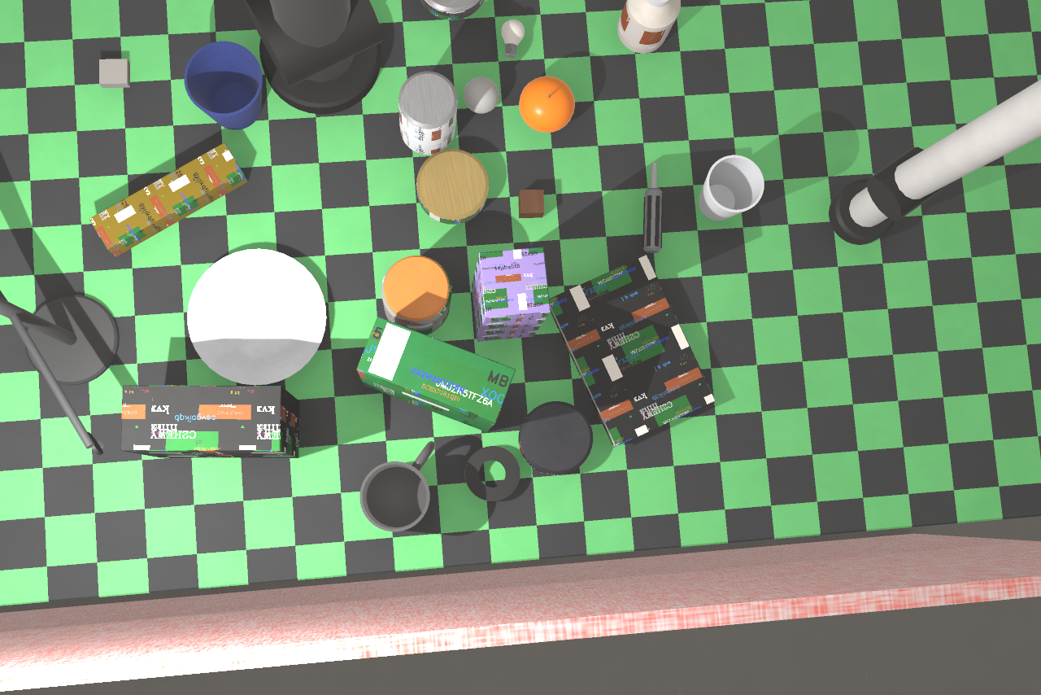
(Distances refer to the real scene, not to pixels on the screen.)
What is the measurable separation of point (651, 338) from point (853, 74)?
16.70 inches

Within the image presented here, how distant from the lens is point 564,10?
5.424 ft

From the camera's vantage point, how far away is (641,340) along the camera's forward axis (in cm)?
158.8

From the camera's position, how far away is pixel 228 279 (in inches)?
62.03

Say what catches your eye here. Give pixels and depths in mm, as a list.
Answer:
- bulb (511, 37): 1619 mm
- ball (481, 95): 1590 mm

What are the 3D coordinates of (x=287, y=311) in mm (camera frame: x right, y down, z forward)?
(-273, -42, 1583)

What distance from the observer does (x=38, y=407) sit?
5.095 feet

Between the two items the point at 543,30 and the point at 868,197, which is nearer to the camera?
the point at 868,197

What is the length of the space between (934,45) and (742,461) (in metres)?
0.575

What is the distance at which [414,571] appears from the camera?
227.9cm

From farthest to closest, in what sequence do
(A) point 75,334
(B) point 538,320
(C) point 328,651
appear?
(A) point 75,334 → (B) point 538,320 → (C) point 328,651

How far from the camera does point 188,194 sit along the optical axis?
1.545m

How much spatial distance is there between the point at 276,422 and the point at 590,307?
0.419 meters

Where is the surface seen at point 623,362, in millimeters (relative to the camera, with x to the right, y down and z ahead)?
(121, 18, 1584)

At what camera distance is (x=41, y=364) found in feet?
4.278

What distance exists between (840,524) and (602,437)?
0.303 meters

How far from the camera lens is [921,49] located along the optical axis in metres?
1.681

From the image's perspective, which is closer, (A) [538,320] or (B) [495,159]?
(A) [538,320]
